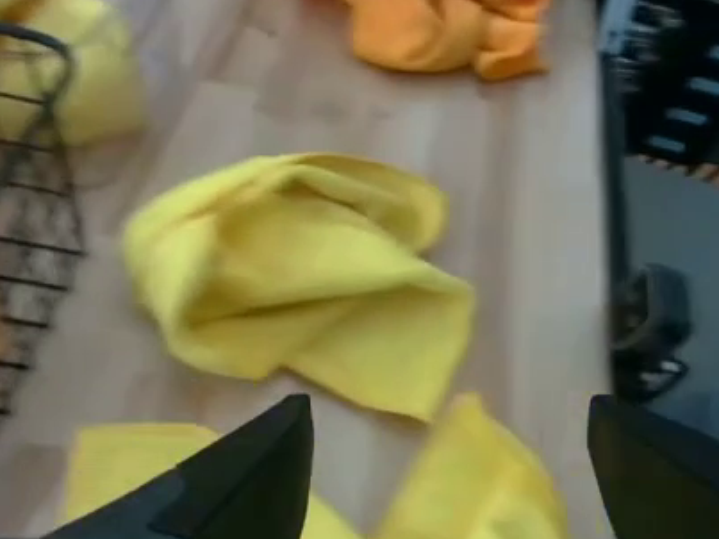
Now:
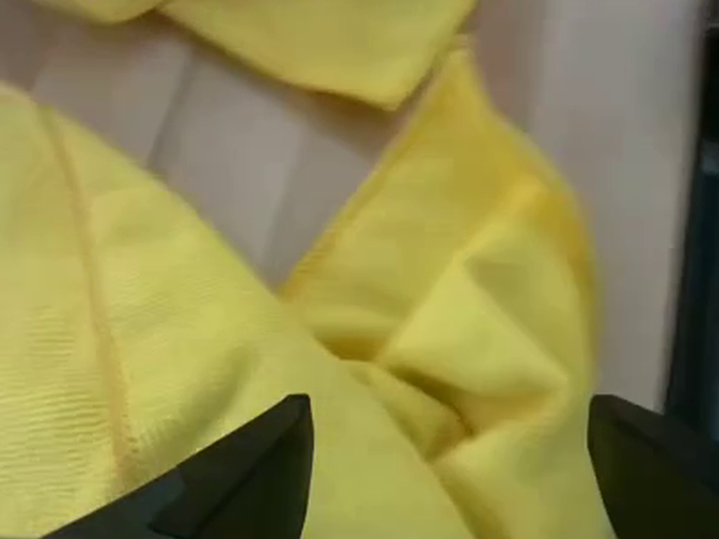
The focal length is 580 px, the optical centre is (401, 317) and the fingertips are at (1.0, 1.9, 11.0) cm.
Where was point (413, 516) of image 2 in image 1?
out of view
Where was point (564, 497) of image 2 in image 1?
out of view
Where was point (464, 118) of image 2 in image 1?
[471, 421]
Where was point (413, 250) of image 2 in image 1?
[451, 513]
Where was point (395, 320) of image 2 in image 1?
out of view
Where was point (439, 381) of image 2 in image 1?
out of view
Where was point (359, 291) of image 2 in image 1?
out of view
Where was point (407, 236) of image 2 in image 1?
[446, 503]
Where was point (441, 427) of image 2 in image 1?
out of view
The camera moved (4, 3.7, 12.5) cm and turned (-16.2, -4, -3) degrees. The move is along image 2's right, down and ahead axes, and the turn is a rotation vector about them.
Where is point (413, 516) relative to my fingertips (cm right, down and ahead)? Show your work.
Same point in image 1: out of view, so can't triangulate
Depth by eye ≈ 14.1 cm
Right of the camera = (x - centre x) · depth / focal length = (413 - 401) · 14.1 / 580 = 0.3 cm
Down from the camera = (y - centre y) · depth / focal length = (516 - 317) · 14.1 / 580 = 4.8 cm
From the fingertips = (right, down, depth) - fingertips = (0.3, 4.8, 14.1) - (1.0, 1.9, 11.0) = (-0.7, 2.9, 3.1) cm
Between the fingers? no
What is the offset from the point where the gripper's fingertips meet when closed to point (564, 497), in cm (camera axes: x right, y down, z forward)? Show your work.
Same point in image 1: out of view, so can't triangulate
Depth by eye ≈ 14.5 cm
Right of the camera = (x - centre x) · depth / focal length = (564 - 401) · 14.5 / 580 = 4.1 cm
Down from the camera = (y - centre y) · depth / focal length = (497 - 317) · 14.5 / 580 = 4.5 cm
From the fingertips = (right, down, depth) - fingertips = (4.1, 4.5, 14.5) - (1.0, 1.9, 11.0) = (3.1, 2.6, 3.5) cm
Between the fingers? no
